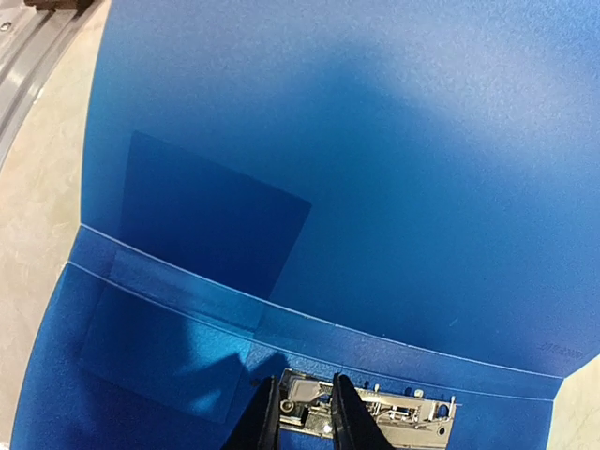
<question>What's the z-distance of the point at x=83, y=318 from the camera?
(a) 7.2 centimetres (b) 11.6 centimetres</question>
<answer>b</answer>
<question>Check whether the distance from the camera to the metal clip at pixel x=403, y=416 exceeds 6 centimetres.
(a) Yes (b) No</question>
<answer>a</answer>
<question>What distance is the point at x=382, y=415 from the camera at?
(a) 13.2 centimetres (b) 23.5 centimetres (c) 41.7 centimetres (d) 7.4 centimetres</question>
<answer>a</answer>
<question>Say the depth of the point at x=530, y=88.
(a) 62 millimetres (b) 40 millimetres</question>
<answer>a</answer>
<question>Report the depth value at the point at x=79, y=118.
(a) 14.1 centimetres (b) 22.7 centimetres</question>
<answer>a</answer>
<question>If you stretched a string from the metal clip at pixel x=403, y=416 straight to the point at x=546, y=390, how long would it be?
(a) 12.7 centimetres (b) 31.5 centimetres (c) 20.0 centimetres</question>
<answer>a</answer>
